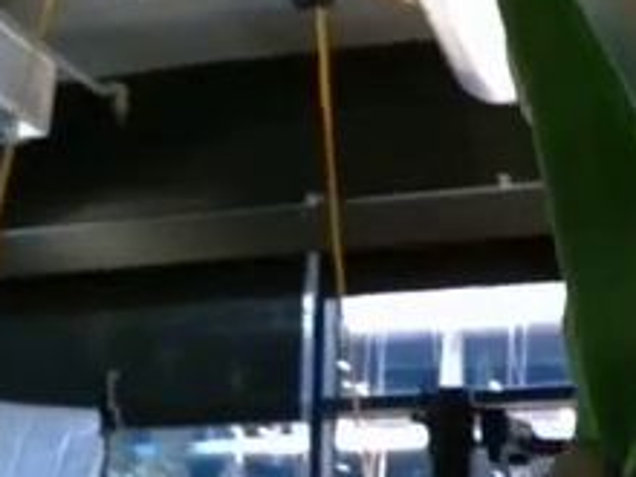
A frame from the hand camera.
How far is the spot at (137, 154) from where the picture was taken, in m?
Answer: Its depth is about 3.351 m.
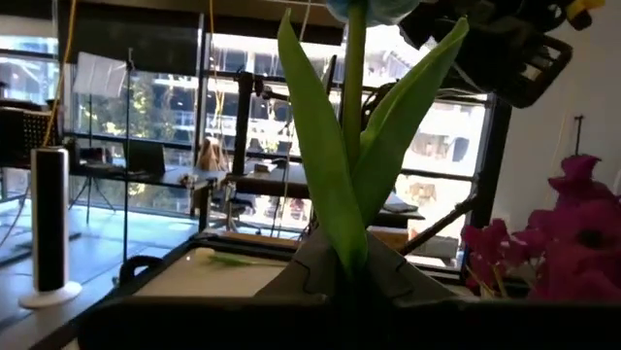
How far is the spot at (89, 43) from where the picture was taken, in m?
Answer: Its depth is about 2.992 m.
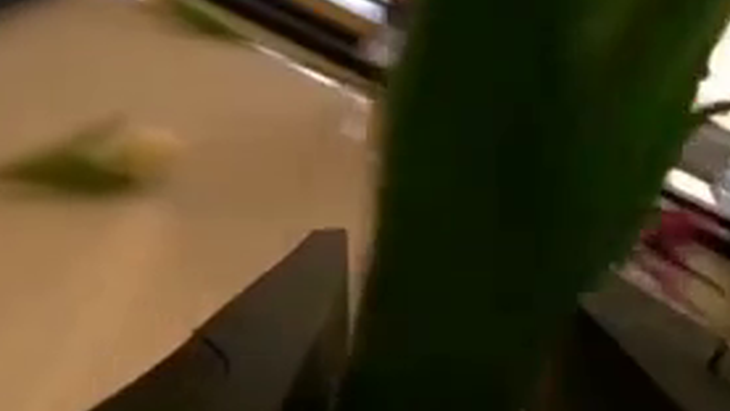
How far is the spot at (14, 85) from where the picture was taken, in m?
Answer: Its depth is about 0.628 m.
